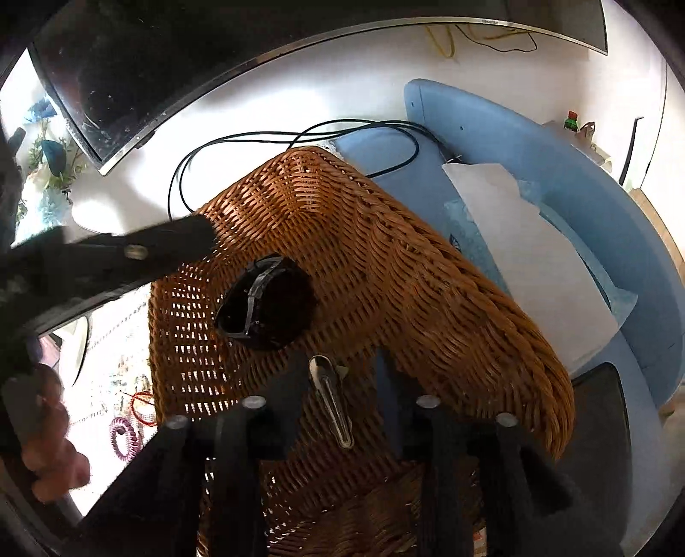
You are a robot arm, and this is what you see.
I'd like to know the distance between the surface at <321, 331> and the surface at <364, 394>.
~51 millimetres
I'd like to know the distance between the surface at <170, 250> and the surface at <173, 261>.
~5 millimetres
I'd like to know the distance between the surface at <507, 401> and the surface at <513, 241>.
~79 millimetres
